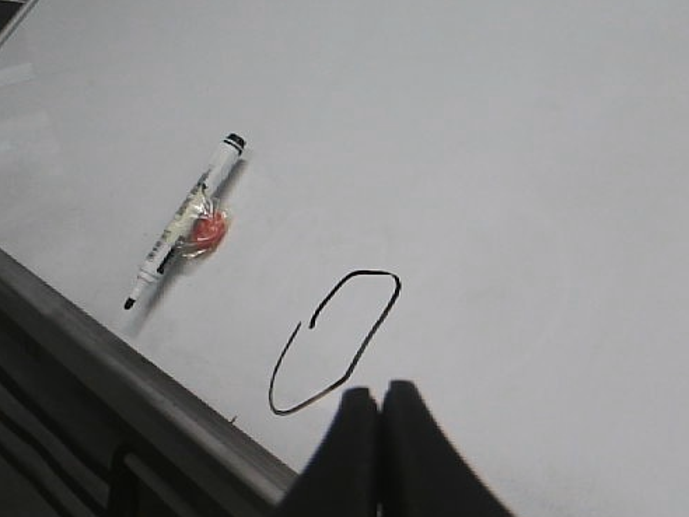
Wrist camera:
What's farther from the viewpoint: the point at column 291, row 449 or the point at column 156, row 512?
The point at column 156, row 512.

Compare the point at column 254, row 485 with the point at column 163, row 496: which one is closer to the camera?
The point at column 254, row 485.

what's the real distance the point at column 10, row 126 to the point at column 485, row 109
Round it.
Around 20 in.

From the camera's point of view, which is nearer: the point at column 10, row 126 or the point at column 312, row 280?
The point at column 312, row 280.

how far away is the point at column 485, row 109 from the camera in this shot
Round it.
Around 16 in.

